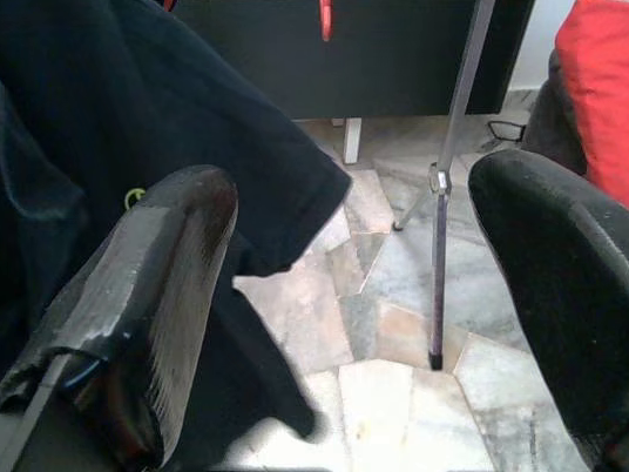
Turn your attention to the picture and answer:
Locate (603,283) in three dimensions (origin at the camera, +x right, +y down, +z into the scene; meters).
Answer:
(0.038, 0.006, 0.063)

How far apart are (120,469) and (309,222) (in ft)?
0.834

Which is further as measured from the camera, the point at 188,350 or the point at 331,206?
the point at 331,206

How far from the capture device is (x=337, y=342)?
0.990m

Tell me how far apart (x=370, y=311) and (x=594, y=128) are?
1.821 feet

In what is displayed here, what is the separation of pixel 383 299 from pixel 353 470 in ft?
1.204

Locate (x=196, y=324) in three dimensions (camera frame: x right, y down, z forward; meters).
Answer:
(-0.018, 0.014, 0.074)

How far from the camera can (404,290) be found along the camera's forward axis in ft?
3.575

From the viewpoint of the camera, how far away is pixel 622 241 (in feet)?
0.210

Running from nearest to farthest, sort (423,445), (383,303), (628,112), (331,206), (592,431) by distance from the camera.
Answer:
(592,431), (331,206), (628,112), (423,445), (383,303)

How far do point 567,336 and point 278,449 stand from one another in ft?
2.794

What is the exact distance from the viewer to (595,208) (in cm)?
7.0

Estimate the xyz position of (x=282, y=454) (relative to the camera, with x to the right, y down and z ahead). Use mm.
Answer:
(-56, 377, 833)

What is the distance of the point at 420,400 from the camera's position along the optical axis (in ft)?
2.968

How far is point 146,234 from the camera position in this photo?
0.216 feet

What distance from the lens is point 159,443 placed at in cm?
6.6

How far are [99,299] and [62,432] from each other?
0.62 inches

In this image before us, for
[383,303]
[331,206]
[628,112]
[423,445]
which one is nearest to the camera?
[331,206]

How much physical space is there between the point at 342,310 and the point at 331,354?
11.0 centimetres

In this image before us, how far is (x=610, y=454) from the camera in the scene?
0.213ft

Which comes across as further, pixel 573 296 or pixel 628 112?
pixel 628 112

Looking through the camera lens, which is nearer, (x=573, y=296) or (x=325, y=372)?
(x=573, y=296)

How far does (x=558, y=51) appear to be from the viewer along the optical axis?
2.464ft
